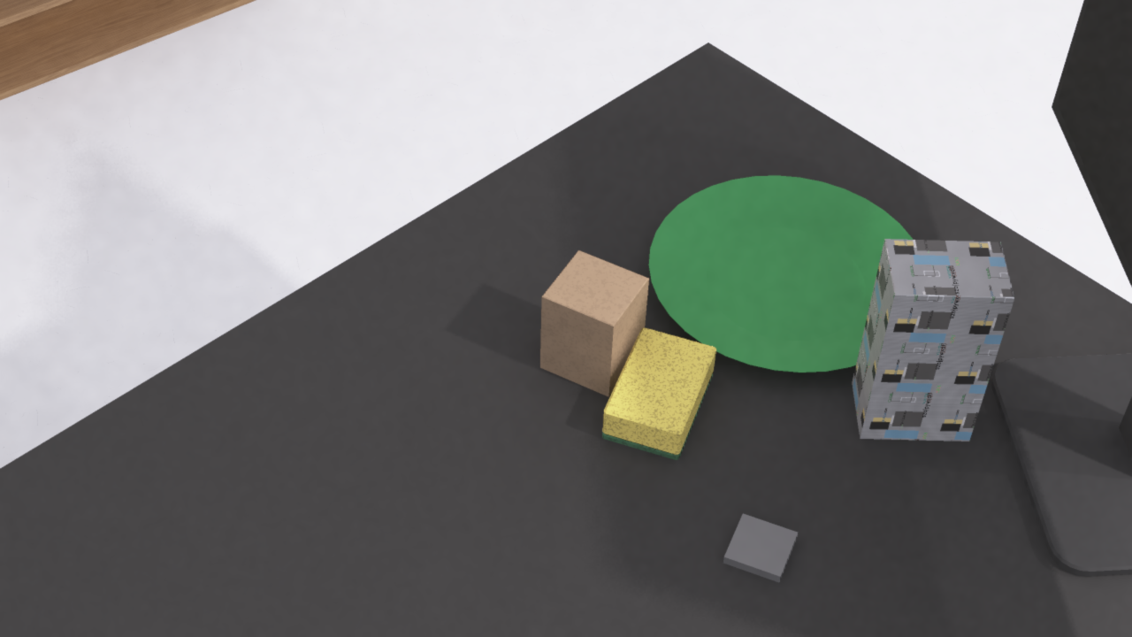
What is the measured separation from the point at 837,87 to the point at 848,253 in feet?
5.210

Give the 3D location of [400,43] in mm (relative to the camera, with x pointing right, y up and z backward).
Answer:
(-309, 512, -3091)

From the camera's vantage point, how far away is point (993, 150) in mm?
2924

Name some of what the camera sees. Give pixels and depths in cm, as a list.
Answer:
- sponge (659, 394): 134.5 cm
- tile (761, 548): 127.6 cm

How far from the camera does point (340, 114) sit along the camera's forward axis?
2.945 m

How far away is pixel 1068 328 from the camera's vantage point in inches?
57.36

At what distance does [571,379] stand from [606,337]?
0.244 feet

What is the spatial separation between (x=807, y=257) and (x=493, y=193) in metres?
0.300

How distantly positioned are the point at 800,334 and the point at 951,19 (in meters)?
1.923

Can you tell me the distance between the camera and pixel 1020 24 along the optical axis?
318.4 centimetres

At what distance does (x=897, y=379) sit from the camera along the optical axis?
1310 millimetres

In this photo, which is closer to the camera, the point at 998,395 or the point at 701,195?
the point at 998,395

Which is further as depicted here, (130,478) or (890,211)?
(890,211)

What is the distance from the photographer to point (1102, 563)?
1272mm

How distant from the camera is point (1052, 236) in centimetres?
277.5

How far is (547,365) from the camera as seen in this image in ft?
4.597

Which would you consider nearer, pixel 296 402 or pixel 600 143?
pixel 296 402

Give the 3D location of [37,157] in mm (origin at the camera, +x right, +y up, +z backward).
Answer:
(-906, 275, -2844)
